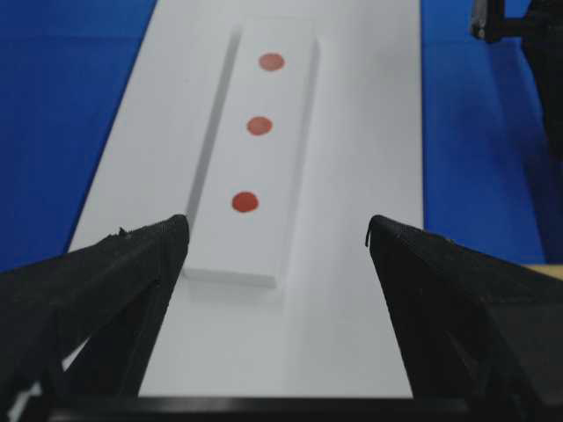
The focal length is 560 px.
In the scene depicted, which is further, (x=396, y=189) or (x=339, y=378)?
(x=396, y=189)

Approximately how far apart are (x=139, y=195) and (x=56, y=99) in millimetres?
122

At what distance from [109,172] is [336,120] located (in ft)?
0.530

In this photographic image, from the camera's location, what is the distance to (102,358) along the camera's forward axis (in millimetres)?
129

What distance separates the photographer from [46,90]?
434mm

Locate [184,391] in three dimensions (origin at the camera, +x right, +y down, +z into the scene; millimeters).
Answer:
(-47, 98, 299)

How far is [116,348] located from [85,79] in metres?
0.353

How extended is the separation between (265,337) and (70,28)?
1.059 ft

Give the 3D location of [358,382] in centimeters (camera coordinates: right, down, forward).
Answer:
(4.5, 9.2, 29.4)

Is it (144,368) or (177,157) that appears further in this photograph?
(177,157)

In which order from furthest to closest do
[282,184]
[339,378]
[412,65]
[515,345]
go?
[412,65] > [282,184] > [339,378] > [515,345]

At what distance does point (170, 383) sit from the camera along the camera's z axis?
11.88 inches

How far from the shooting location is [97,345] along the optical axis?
13.1 centimetres

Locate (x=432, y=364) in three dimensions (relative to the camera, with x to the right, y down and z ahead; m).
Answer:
(0.036, 0.035, 0.126)

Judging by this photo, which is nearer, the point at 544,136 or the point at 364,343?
the point at 364,343

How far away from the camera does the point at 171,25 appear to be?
46.2 cm

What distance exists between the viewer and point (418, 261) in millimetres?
121

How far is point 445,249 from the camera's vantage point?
12.5 cm

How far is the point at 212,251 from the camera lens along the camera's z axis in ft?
1.054

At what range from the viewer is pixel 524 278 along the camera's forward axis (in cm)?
10.4

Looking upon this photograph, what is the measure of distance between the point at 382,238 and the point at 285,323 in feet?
0.575

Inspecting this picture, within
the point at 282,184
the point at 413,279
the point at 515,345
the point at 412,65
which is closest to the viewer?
the point at 515,345

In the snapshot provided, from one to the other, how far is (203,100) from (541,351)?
1.162 feet
